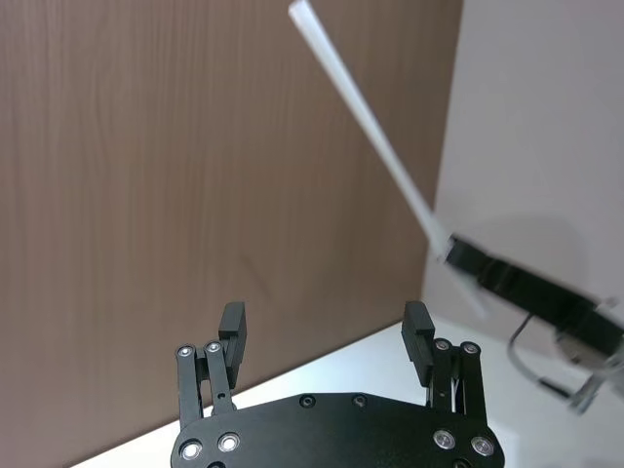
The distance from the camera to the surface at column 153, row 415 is 43.8 centimeters.
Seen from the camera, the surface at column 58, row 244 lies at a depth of 33.2 centimeters.
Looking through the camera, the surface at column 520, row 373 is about 64.9 centimeters away.
